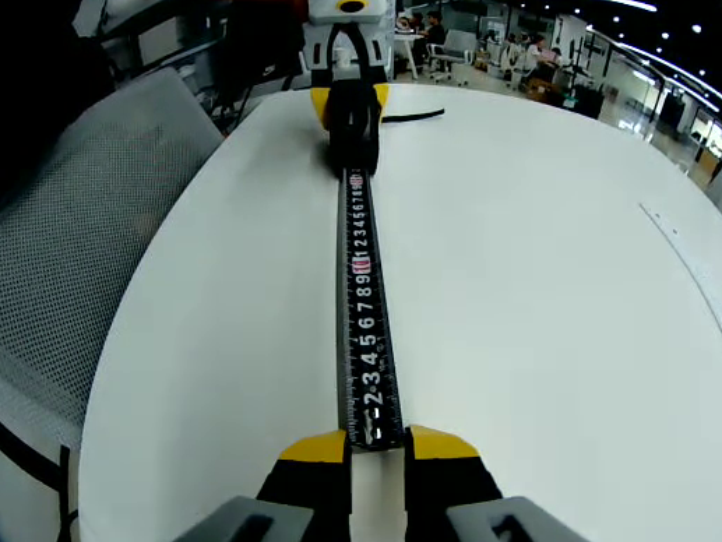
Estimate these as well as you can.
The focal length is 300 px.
In this photo, of the point at column 616, row 408 and the point at column 186, row 281, the more distant one is the point at column 186, row 281.
Of the blade at column 365, row 323 and the point at column 525, row 147, the one with the larger depth is the point at column 525, row 147.
Comparing the point at column 569, row 409 with the point at column 489, row 102, the object at greater depth is the point at column 489, row 102.
The point at column 260, row 359 appears at a camera distance of 15.1 centimetres.
